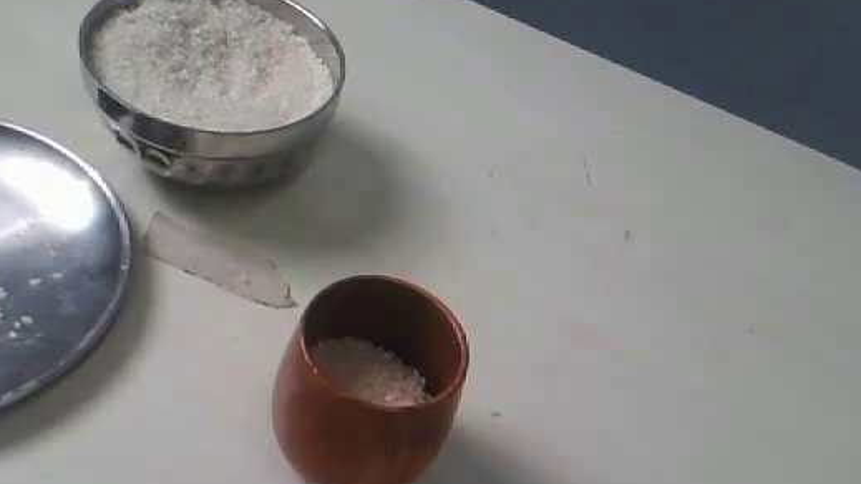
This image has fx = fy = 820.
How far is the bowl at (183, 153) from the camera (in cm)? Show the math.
Physical size ≈ 13.0 cm
Edges: (85, 82), (342, 82)
Size in pixels = 342 − 85 = 257 px
Distance = focal length × physical size / size in pixels = 820 × 13.0 / 257 = 41.5 cm
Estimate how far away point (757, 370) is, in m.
0.436
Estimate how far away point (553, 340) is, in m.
0.426
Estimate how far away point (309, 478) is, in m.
0.331
